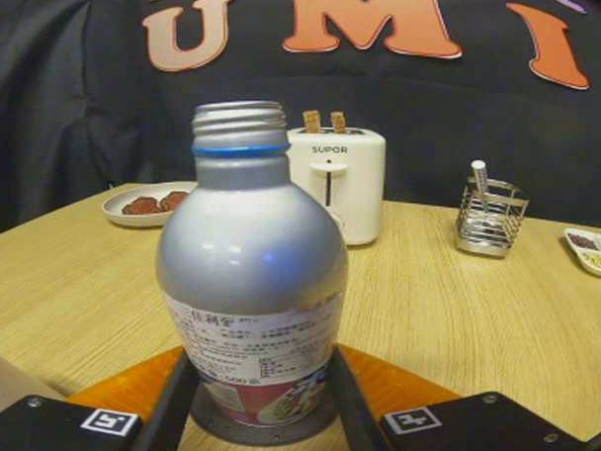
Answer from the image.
> Determine the additional camera distance of the spot at pixel x=410, y=91 over the spot at pixel x=449, y=352. In inches, please. Format: JSON
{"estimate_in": 15.1}
> distance camera the spot at pixel x=427, y=360
In inches, please. Format: JSON
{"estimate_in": 9.0}
> I need to know which is nearer the camera, the spot at pixel x=143, y=39 or the spot at pixel x=414, y=354. Format: JSON
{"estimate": "spot at pixel x=414, y=354"}
> Compute the depth difference, the spot at pixel x=369, y=213 minus the spot at pixel x=347, y=315. In inches, please. Format: JSON
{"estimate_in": 4.9}
> How far is the spot at pixel x=410, y=91 away from the spot at pixel x=143, y=39 in inches? Format: JSON
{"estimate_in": 29.2}
> Estimate, in the real 3D scene, the distance from the spot at pixel x=369, y=213 to the spot at pixel x=347, y=315. In inches, please. Format: JSON
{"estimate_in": 6.8}
